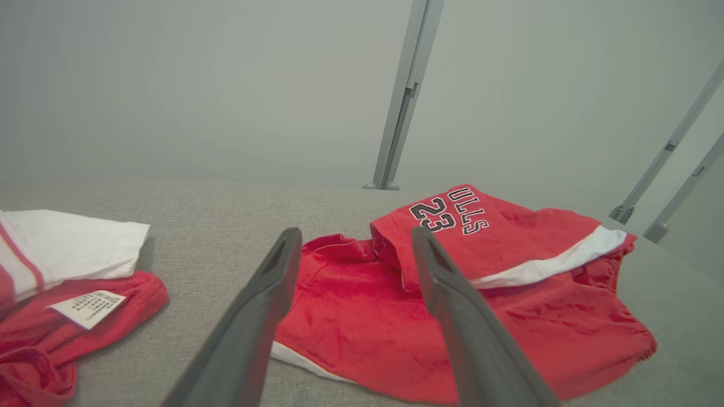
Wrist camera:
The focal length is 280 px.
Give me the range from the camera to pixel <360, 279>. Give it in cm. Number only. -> 23.2
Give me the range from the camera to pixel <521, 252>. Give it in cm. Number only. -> 23.7
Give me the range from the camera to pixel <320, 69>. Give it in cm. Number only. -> 57.8
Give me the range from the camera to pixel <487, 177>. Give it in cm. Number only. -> 84.8
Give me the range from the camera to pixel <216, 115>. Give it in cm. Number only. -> 57.0
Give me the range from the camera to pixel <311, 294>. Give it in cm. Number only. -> 20.9
